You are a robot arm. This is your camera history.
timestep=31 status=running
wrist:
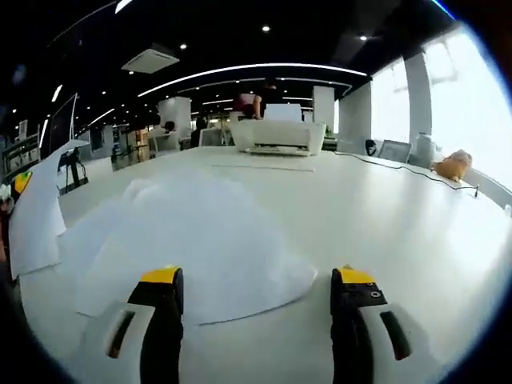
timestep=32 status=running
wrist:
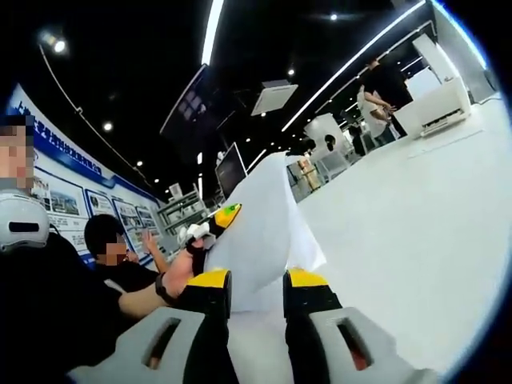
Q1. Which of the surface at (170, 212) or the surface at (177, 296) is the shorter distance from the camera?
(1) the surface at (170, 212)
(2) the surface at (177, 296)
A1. (2) the surface at (177, 296)

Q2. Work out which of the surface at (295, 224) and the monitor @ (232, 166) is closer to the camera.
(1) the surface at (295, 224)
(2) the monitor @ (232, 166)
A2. (1) the surface at (295, 224)

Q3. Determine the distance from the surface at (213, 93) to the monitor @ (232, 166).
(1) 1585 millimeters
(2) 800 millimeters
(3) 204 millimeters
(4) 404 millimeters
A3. (4) 404 millimeters

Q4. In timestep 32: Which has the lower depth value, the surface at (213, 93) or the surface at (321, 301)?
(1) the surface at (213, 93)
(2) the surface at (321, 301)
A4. (2) the surface at (321, 301)

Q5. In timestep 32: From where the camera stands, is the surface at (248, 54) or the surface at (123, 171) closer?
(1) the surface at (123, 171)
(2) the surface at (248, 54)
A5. (2) the surface at (248, 54)

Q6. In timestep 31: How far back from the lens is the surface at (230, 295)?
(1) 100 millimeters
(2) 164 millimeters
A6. (1) 100 millimeters

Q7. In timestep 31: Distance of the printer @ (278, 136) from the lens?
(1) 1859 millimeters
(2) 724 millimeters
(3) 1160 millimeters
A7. (2) 724 millimeters

